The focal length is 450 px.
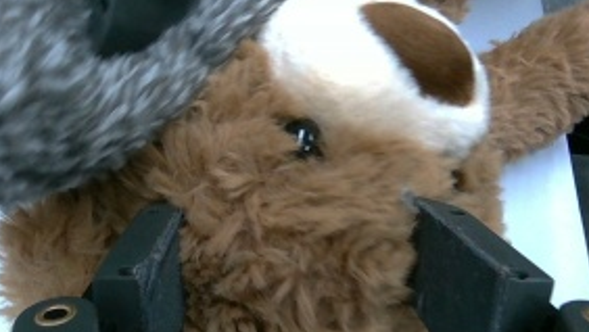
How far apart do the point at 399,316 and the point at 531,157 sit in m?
0.158

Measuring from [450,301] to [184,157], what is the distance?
55 mm

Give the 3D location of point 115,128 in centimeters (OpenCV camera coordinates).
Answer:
(-3.7, -0.8, 9.2)

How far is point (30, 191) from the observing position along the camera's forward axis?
8.8cm

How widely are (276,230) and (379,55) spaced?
0.045 meters

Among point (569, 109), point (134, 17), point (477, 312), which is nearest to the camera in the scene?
point (477, 312)

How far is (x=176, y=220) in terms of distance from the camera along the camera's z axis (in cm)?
8.2

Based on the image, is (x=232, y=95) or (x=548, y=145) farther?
(x=548, y=145)

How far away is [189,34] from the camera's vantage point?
10.2cm

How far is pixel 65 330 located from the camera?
57 millimetres

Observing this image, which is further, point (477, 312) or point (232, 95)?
point (232, 95)

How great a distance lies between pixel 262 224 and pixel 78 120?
0.042 metres

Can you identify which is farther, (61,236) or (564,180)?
(564,180)

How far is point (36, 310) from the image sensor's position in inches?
2.38

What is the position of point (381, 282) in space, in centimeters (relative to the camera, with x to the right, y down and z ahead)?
(1.6, 2.2, 8.5)

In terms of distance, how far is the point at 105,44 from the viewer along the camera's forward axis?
9.1 centimetres

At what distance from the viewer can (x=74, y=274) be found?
88 millimetres

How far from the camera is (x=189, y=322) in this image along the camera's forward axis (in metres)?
0.085

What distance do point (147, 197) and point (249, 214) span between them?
0.021 m

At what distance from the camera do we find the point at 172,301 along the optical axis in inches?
3.00

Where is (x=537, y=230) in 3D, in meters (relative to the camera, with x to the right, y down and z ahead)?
(0.102, 0.028, 0.196)

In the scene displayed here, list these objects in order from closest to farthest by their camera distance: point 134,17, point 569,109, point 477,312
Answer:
1. point 477,312
2. point 134,17
3. point 569,109

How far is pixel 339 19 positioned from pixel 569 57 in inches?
5.28
